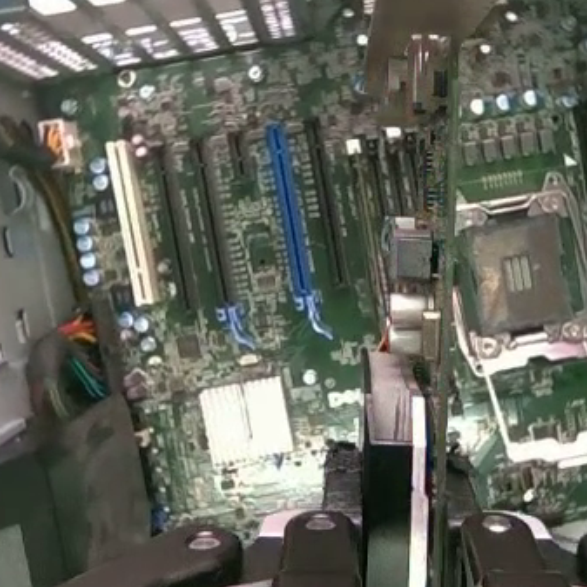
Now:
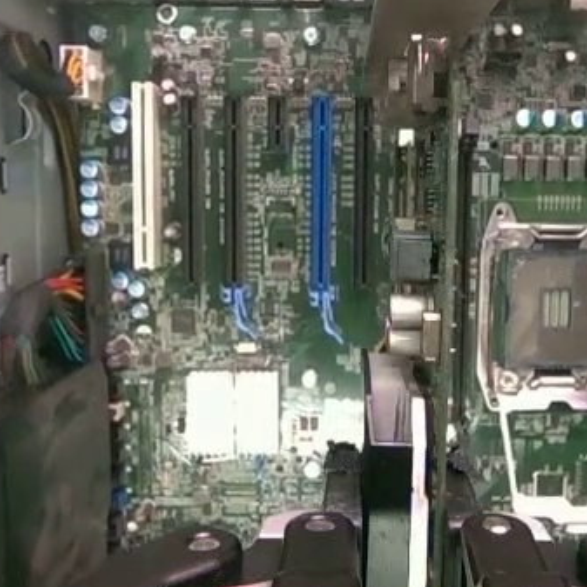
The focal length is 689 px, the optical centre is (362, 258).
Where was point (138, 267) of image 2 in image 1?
[139, 304]
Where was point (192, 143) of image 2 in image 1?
[168, 187]
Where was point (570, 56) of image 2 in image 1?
[485, 49]
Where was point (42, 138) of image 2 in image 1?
[36, 205]
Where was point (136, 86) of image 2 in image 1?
[110, 146]
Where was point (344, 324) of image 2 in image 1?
[331, 322]
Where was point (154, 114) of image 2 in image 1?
[130, 167]
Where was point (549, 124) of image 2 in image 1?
[479, 112]
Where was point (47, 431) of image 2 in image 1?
[82, 454]
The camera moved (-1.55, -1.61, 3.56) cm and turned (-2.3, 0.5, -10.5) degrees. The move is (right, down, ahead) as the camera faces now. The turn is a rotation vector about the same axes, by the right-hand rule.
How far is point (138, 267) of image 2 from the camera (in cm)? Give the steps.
Match in image 1: (139, 304)
Lens distortion: small
Without the rotation = (139, 304) rotated by (2.3, -0.5, 10.5) degrees = (130, 235)
Parallax in y = 235 - 267 = -32 px
Pixels from centre = 235 - 258 = -23 px
Depth = (focal length × move down - pixels from centre × move ahead) / parallax = (689 × (-1.61) - (-23) × 3.56) / (-32) = (-1109.29 - (-81.88)) / (-32) = -1027.41 / (-32) = 32.1 cm
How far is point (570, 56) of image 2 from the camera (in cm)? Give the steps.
Match in image 1: (485, 49)
Lens distortion: small
Without the rotation = (485, 49) rotated by (2.3, -0.5, 10.5) degrees = (519, 45)
Parallax in x = 519 - 570 = -51 px
Pixels from centre = 519 - 362 = 157 px
Depth = (focal length × move right - pixels from centre × move ahead) / parallax = (689 × (-1.55) - 157 × 3.56) / (-51) = (-1067.95 - 558.92) / (-51) = -1626.87 / (-51) = 31.9 cm
